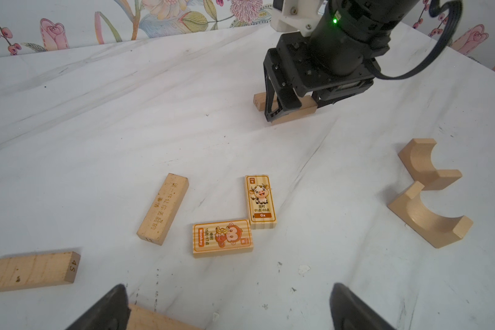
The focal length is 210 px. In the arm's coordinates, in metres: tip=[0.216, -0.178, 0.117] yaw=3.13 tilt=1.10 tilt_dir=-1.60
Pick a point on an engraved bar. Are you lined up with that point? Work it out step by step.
Engraved bar: at (162, 209)
Spot straight below the gripper: (223, 319)
Error right in the image ≈ -0.067 m
Error up in the image ≈ 0.094 m
Image right, in the arm's axes = (cos(yaw), sin(yaw)) = (cos(3.13), sin(3.13)) = (-1.000, 0.012)
Image up, in the arm's axes = (-sin(yaw), cos(yaw)) = (-0.012, -1.000)
Move = error right × image right + error up × image up = -0.067 × (-1.000, 0.012) + 0.094 × (-0.012, -1.000) = (0.066, -0.095) m
Goal = tip + move = (0.216, -0.178) + (0.066, -0.095) = (0.282, -0.273) m
Distance to move = √(0.066² + (-0.095)²) = 0.116 m
Lined up (within 0.02 m)? 0.116 ≥ 0.02, so no
